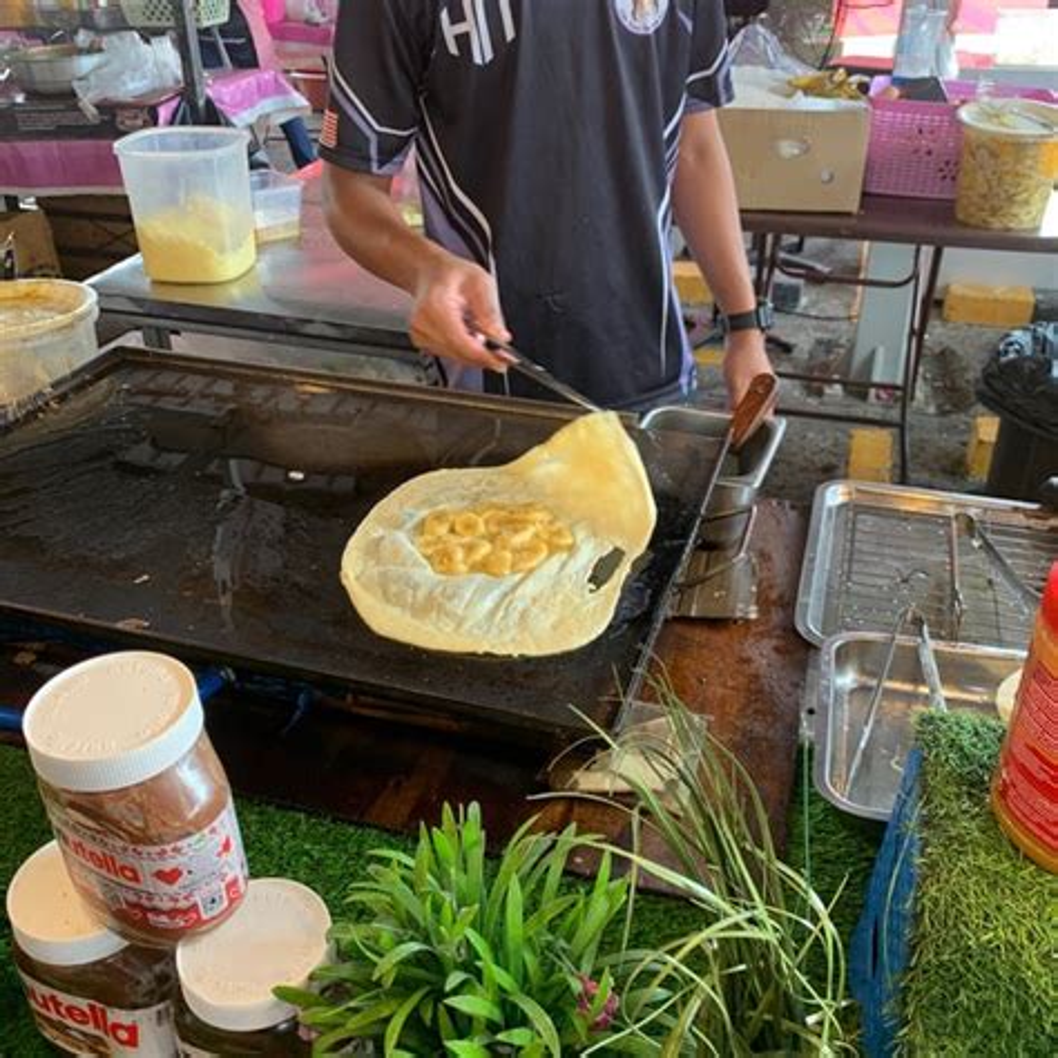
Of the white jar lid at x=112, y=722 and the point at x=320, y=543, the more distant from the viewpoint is the point at x=320, y=543.
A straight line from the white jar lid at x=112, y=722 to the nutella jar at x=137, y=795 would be four centimetres long.
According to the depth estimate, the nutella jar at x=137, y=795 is seventy-nine centimetres from the camera.
